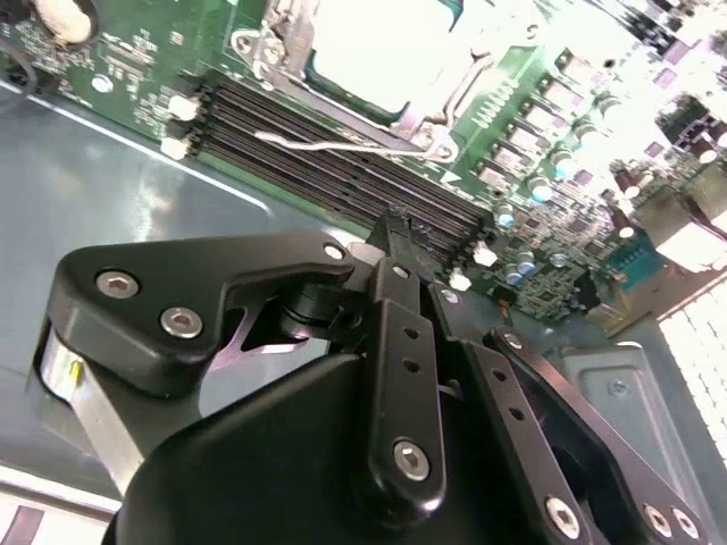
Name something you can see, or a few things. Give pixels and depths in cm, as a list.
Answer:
- cpu (375, 41): 16.3 cm

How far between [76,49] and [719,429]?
0.29m

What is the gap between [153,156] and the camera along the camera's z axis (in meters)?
0.21

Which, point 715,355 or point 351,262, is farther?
point 715,355

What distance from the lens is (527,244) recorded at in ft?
0.74

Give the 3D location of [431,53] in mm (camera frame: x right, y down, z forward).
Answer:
(25, -79, 164)

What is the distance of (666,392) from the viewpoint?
0.598 ft

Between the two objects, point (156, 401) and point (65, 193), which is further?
point (65, 193)

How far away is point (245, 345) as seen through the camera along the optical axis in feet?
0.33

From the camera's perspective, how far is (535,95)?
17.6cm

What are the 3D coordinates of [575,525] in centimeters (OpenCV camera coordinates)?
(3.1, 3.7, 6.4)

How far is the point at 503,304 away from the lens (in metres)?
0.25

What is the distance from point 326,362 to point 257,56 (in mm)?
140

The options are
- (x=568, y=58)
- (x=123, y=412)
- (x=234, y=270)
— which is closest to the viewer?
(x=123, y=412)

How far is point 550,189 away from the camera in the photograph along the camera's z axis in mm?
195

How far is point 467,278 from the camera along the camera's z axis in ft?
0.74

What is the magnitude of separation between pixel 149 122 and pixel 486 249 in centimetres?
16.6

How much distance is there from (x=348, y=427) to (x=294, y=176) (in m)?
0.16
